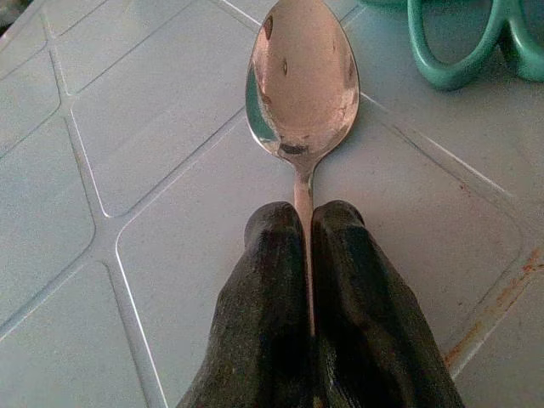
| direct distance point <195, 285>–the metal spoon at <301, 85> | 7.6 cm |
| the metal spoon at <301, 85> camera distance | 12.2 cm |
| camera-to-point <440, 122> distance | 10.6 cm |
